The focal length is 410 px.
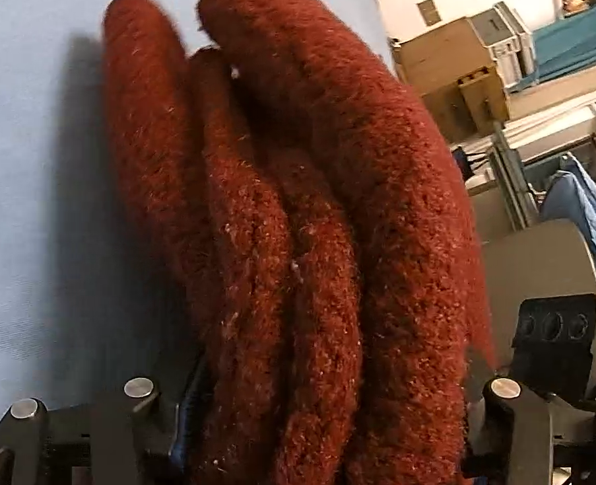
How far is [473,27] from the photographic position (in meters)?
1.73

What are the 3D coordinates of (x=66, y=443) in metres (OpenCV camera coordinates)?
(-0.048, 0.043, 0.068)

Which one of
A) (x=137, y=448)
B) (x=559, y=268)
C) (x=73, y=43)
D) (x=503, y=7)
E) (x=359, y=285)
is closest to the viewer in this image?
(x=137, y=448)

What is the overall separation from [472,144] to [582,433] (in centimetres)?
215.8

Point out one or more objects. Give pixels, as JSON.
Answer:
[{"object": "red knit garment", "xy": [318, 220]}]

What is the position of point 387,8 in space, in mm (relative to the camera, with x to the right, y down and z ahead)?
(425, -1117, 1706)

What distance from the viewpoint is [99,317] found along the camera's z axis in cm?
15.7

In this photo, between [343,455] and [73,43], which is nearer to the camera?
[343,455]

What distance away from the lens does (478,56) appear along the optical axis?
1.67 meters

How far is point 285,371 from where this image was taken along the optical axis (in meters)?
0.08

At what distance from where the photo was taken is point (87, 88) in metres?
0.18

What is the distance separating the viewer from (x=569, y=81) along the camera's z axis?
5.949ft

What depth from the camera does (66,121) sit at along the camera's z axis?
0.534ft

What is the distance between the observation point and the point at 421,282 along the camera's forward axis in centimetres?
7.9

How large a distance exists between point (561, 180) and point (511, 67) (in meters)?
0.99

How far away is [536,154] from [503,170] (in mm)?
564

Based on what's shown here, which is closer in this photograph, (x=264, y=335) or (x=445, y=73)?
(x=264, y=335)

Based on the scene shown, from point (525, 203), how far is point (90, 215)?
1.70 metres
